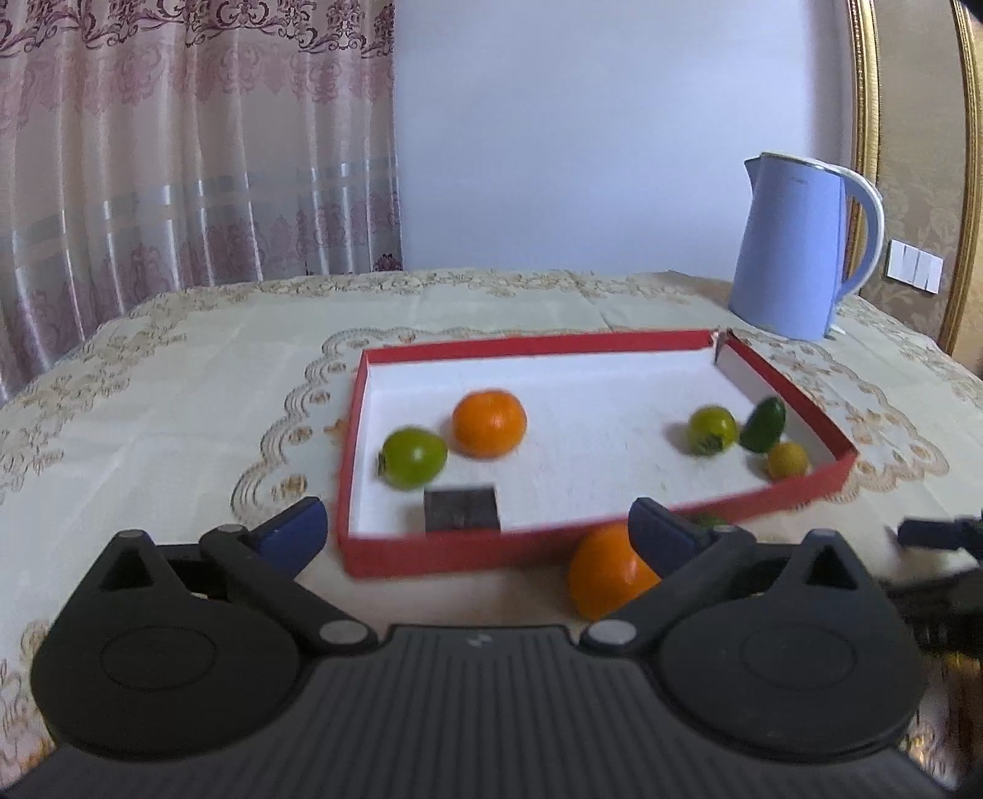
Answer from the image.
How wide does the orange at <489, 420> measure, in mm? Roughly is fine. 43 millimeters.
Is the blue kettle at <790, 284> farther from the camera than the orange at <489, 420>, or is it the other way around? The blue kettle.
Compute the norm of the vector from the blue kettle at <790, 284> to the small yellow fruit at <786, 459>. In mm, please. Roughly is fine. 336 millimeters.
